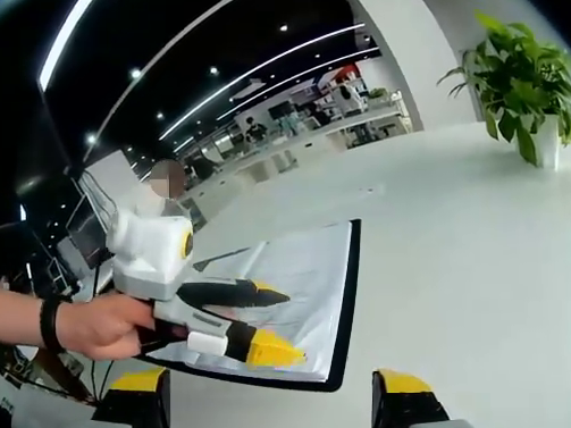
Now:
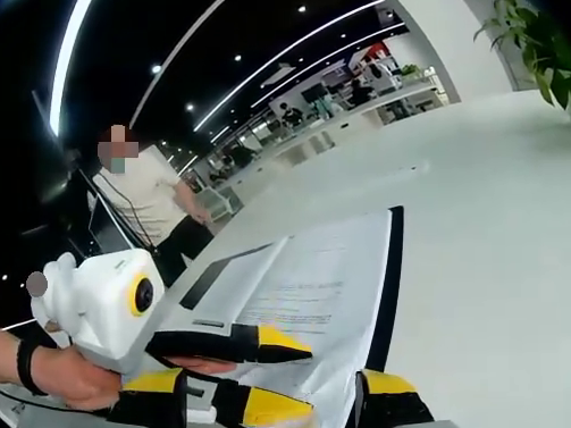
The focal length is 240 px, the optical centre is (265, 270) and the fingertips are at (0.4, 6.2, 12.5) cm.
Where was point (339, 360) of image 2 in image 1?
[319, 318]
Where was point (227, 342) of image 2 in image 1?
[234, 289]
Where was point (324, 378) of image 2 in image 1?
[309, 328]
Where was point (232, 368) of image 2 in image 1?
[236, 313]
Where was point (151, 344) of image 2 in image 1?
[180, 290]
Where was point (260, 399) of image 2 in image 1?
[262, 335]
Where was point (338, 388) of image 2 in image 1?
[321, 334]
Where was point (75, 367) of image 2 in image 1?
[108, 307]
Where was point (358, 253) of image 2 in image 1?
[324, 253]
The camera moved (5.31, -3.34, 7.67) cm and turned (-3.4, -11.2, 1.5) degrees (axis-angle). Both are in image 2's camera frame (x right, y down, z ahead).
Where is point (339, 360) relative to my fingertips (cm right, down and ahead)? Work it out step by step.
In image 1: (319, 318)
Lens distortion: too large to triangulate
Depth by eye ~ 17.0 cm
Right of the camera ~ 5.7 cm
Down from the camera ~ 6.9 cm
Offset = (right, down, depth) - fingertips = (5.7, 6.9, 17.0) - (0.4, 6.2, 12.5) = (5.3, 0.7, 4.5) cm
Between the fingers? no
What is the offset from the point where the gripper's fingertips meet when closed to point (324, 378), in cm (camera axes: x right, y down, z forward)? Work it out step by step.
In image 1: (309, 328)
Lens distortion: too large to triangulate
Depth by eye ~ 16.3 cm
Right of the camera ~ 4.4 cm
Down from the camera ~ 8.0 cm
Offset = (right, down, depth) - fingertips = (4.4, 8.0, 16.3) - (0.4, 6.2, 12.5) = (4.0, 1.8, 3.8) cm
Between the fingers? no
